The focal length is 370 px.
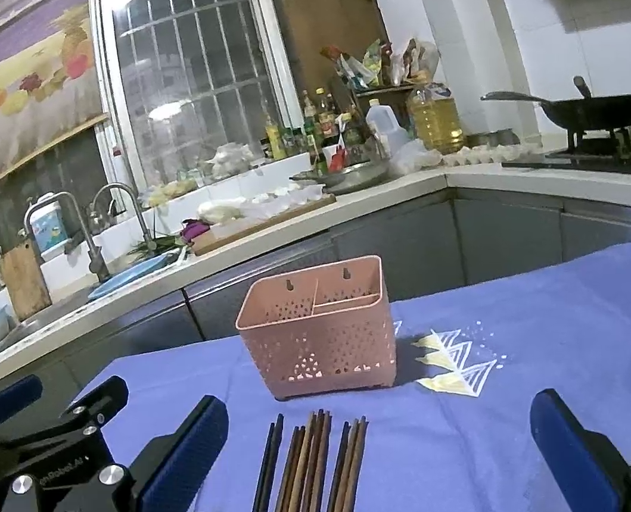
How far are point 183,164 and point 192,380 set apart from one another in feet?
3.73

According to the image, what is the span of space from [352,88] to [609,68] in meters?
0.87

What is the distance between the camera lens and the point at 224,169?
129.4 centimetres

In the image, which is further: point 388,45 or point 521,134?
point 388,45

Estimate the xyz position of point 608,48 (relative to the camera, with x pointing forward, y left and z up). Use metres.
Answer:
(0.704, -0.823, 0.673)

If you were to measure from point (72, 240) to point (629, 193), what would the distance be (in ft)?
5.21

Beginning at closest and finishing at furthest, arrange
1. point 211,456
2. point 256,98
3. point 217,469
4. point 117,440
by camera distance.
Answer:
point 211,456
point 217,469
point 117,440
point 256,98

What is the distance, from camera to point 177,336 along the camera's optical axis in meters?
0.81

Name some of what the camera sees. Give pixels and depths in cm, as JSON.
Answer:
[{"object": "pink utensil basket", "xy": [323, 342], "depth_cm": 36.7}]

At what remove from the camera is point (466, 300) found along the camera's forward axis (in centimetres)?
49.5

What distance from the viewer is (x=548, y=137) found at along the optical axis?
1064mm

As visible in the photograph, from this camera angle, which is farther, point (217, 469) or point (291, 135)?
point (291, 135)

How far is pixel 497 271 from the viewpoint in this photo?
875 millimetres

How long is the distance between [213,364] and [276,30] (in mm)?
1332

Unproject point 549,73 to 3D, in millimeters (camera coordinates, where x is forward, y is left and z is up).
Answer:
(956, -755, 661)

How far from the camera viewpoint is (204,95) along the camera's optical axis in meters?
1.43

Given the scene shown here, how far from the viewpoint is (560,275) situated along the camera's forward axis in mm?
463

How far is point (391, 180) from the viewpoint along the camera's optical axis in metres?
1.05
